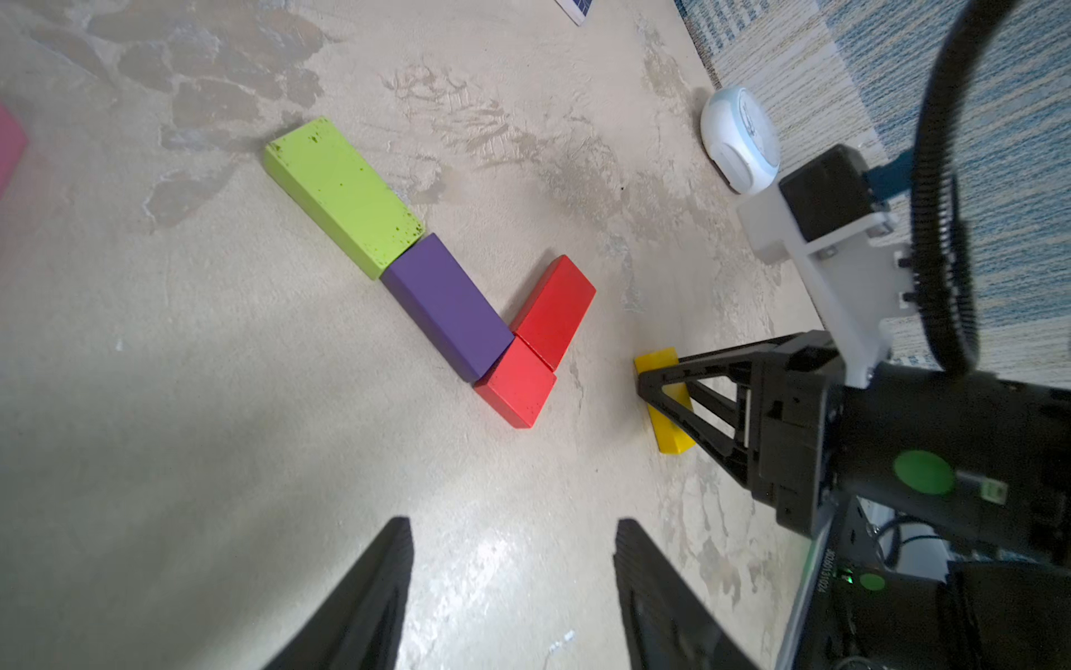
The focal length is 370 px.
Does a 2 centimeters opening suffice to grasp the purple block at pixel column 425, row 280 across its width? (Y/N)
N

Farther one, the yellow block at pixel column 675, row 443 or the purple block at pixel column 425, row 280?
Depth comparison of the yellow block at pixel column 675, row 443 and the purple block at pixel column 425, row 280: the farther is the yellow block.

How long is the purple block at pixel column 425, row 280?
From one end to the other, the purple block at pixel column 425, row 280 is roughly 6.0 centimeters.

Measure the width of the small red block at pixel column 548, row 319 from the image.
The small red block at pixel column 548, row 319 measures 3.2 centimeters across.

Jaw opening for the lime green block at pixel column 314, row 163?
To grasp the lime green block at pixel column 314, row 163, the gripper must open about 3.3 centimeters.

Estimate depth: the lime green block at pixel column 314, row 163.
The z-distance from the camera to the lime green block at pixel column 314, row 163 is 15.2 centimeters.

